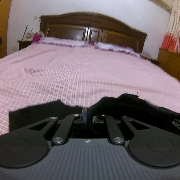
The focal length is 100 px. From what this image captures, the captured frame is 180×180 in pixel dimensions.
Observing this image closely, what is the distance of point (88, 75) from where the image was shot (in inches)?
16.44

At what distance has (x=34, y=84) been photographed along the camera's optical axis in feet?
0.970

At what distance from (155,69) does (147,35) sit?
1.400 metres

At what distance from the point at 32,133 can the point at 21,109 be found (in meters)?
0.175

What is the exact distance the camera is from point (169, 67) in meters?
1.584

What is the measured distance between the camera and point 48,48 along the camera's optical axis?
2.840 feet

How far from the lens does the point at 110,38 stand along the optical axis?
1.712 m

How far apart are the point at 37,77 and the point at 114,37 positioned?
1.777 meters

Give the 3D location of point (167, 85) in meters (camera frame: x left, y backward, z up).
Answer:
(-0.507, -0.538, 0.024)

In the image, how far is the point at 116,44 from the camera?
1752mm

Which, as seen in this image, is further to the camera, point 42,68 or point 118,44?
point 118,44

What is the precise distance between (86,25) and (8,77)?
1.755 metres

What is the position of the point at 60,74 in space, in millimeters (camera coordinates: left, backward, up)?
(119, -397, 61)

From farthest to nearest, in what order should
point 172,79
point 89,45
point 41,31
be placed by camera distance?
1. point 41,31
2. point 89,45
3. point 172,79

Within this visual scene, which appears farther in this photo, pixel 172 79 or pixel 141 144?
pixel 172 79

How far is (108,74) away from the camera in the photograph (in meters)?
0.453

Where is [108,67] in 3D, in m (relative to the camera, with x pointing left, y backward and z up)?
(-0.110, -0.586, 0.127)

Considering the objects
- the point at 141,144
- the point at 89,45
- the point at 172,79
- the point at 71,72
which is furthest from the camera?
the point at 89,45

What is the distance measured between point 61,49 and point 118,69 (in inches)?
24.40

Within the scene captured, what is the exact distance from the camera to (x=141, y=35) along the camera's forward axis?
1727 millimetres

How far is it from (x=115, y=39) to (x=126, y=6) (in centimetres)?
79.5

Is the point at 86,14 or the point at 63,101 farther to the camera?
the point at 86,14

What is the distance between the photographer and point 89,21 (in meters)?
1.602
